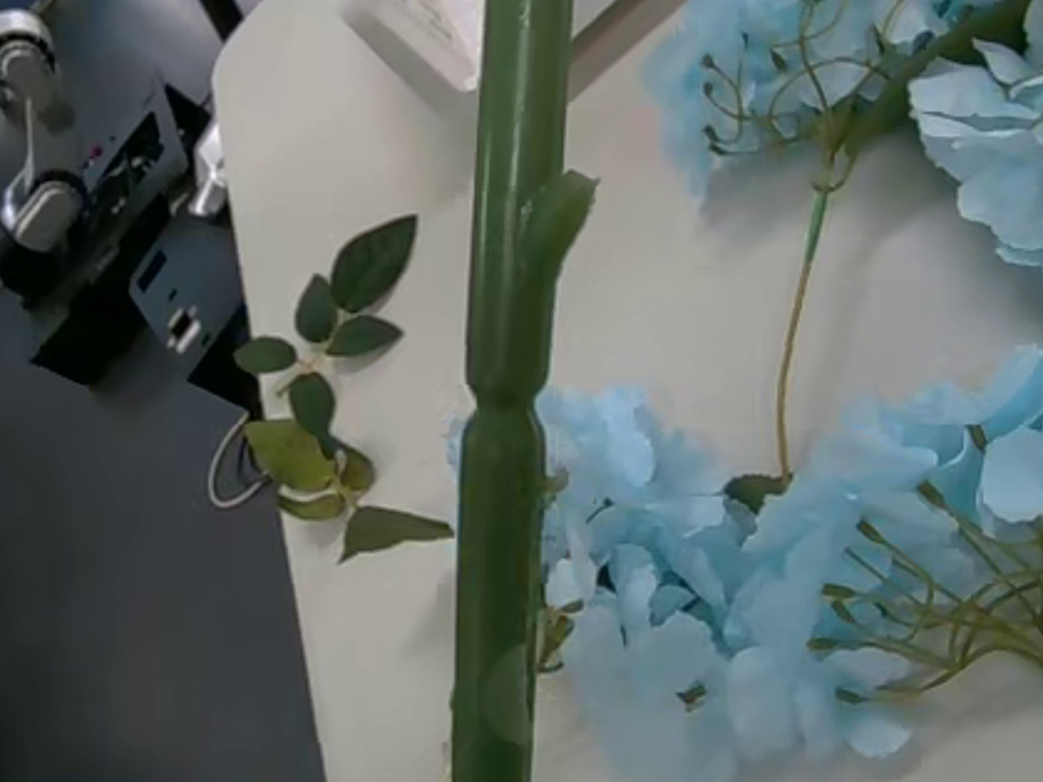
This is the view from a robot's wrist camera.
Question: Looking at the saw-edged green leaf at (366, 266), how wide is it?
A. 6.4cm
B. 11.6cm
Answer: A. 6.4cm

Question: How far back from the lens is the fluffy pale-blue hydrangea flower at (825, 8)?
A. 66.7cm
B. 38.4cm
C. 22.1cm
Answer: B. 38.4cm

